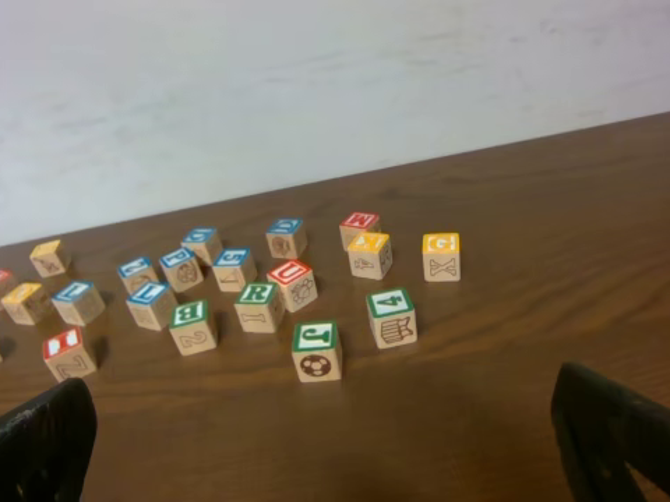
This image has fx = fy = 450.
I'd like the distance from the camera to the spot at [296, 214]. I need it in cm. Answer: Approximately 55.3 cm.
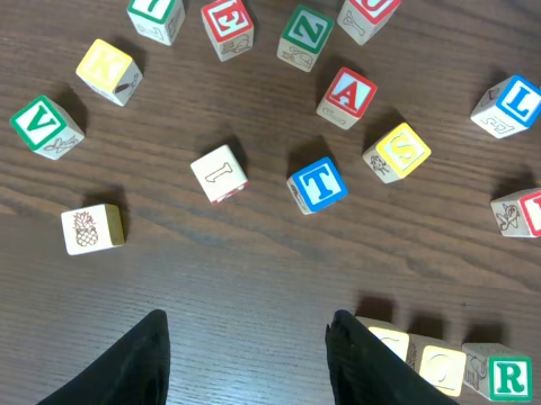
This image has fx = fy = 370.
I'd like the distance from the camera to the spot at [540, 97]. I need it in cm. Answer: Approximately 27.6 cm.
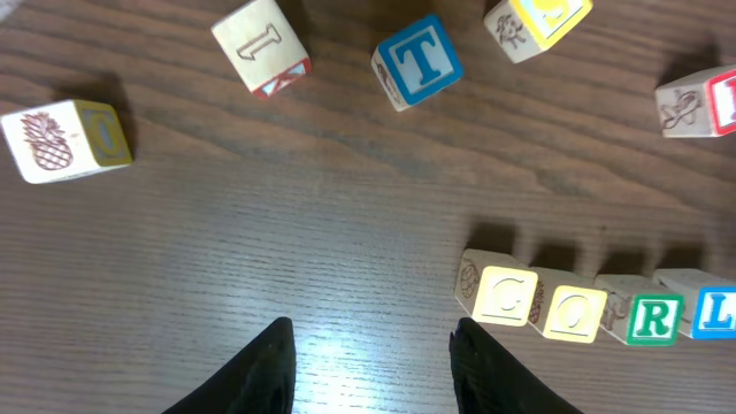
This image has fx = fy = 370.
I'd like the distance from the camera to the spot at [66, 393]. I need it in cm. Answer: Approximately 20.6 cm.
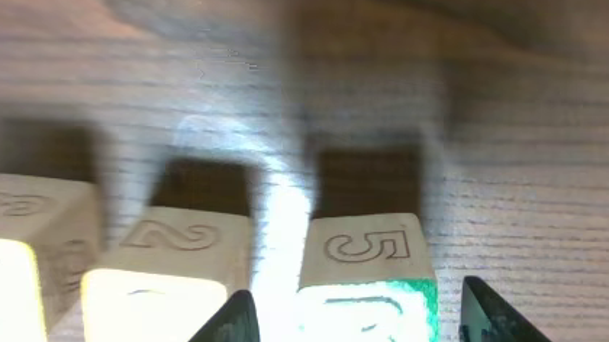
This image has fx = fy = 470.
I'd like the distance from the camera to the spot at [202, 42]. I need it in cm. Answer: Approximately 11.3 cm.
